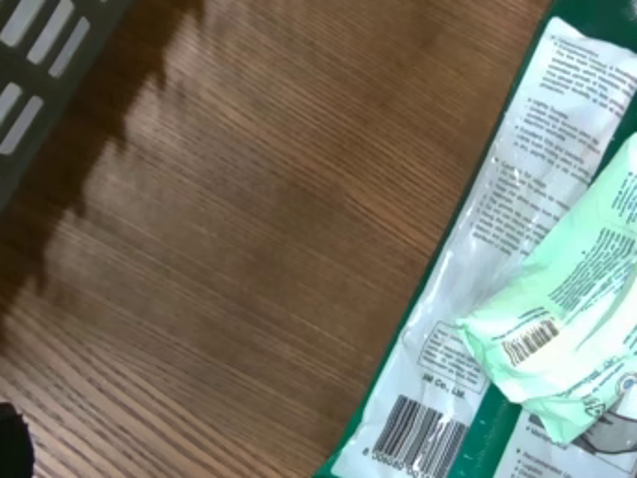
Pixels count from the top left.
TCP correction for the green pack near (449, 473) (cm; positive means right and down) ... [+4.6, +14.8]
